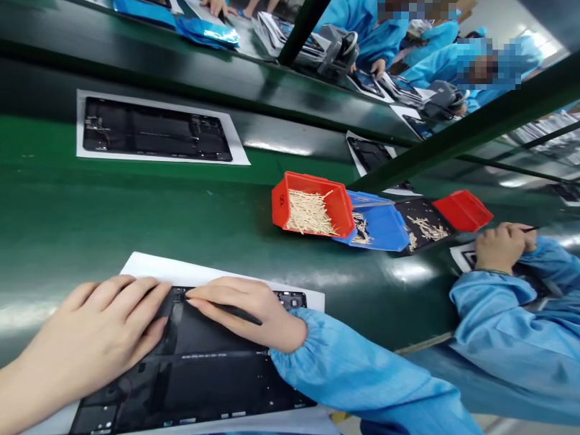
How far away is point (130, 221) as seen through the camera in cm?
26.5

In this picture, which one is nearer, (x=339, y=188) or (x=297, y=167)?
(x=339, y=188)

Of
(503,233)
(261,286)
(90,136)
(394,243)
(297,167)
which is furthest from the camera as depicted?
(503,233)

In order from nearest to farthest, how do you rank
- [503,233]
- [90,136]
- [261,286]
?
[261,286] → [90,136] → [503,233]

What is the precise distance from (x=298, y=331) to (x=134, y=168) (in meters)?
0.365

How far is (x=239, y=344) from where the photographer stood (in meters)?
0.255

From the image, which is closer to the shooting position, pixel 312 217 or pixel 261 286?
pixel 261 286

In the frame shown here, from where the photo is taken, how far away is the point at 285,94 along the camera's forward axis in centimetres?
84.6

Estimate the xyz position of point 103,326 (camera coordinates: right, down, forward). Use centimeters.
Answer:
(-15.5, 12.1, 16.3)

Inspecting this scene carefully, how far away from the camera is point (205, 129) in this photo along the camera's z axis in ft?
1.427

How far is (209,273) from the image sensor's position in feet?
0.903

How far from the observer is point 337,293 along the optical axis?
0.374 metres

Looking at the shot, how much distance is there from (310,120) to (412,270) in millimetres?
558

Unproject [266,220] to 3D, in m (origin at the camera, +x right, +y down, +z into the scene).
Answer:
(-0.041, 0.008, 0.383)

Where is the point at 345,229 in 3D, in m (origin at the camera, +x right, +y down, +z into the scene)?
(0.088, 0.026, 0.393)

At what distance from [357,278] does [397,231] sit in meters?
0.139

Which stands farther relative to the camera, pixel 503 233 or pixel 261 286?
pixel 503 233

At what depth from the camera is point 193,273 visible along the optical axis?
10.43 inches

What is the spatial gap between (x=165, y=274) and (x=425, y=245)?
1.769 feet

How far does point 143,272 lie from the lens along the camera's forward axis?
240 mm

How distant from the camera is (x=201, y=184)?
352 mm

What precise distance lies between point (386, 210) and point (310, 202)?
0.523 ft

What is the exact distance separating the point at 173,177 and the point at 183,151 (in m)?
0.081
